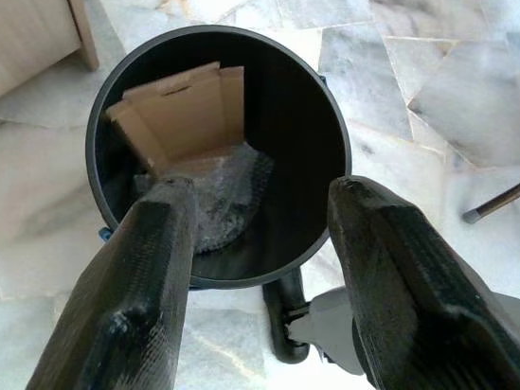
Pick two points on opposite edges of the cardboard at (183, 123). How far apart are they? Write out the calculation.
Real size ≈ 16.0 cm
Endpoints: (128, 141), (243, 105)
Size in pixels = sqrt((243 - 128)^2 + (141 - 105)^2) = 121 px
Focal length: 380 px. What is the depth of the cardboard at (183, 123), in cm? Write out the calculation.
Depth = focal length * real size / size in pixels = 380 * 16.0 / 121 = 50.2 cm
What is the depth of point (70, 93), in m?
0.656
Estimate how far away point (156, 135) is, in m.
0.508
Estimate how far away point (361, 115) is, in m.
0.758
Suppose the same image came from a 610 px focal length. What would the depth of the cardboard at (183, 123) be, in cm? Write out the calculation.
Depth = focal length * real size / size in pixels = 610 * 16.0 / 121 = 80.7 cm
